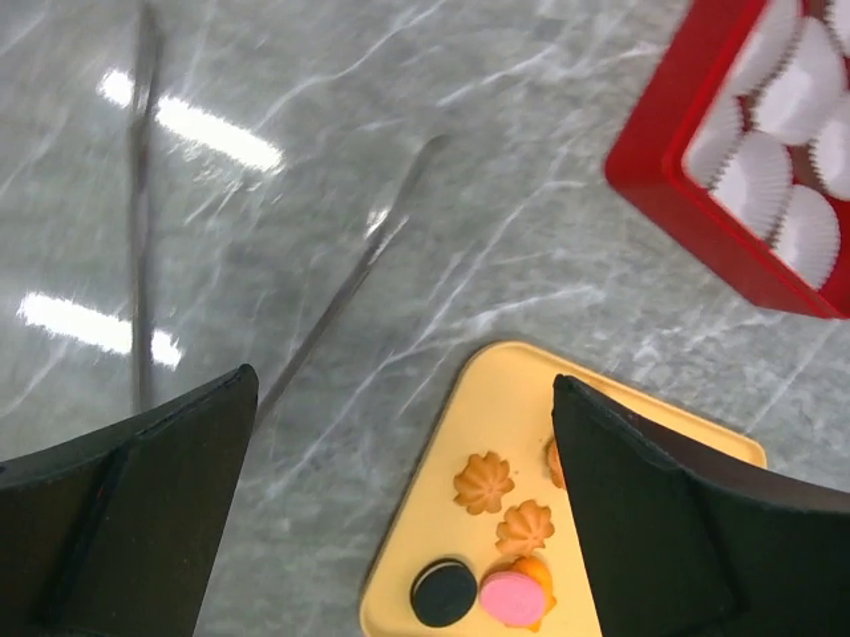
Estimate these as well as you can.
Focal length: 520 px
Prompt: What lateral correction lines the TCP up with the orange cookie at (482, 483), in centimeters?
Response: It's 4.4 centimeters right.

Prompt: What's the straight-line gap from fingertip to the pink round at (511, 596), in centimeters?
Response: My estimate: 27.8 centimeters.

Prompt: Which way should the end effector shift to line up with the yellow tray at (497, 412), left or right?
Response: The yellow tray at (497, 412)? right.

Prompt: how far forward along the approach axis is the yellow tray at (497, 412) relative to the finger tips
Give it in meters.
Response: Roughly 0.091 meters ahead of the tips.

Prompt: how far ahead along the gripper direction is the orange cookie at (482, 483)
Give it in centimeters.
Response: About 5.3 centimeters along the axis.

